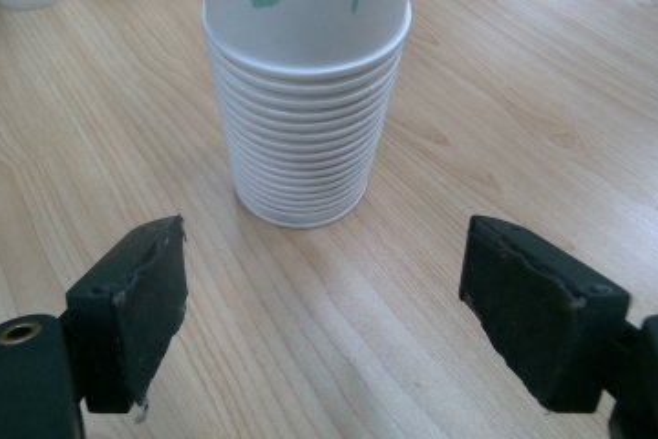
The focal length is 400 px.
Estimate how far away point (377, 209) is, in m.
0.206
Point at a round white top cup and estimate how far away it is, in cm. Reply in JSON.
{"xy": [293, 37], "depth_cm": 11.4}
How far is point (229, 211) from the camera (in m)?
0.206
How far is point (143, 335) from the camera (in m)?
0.073
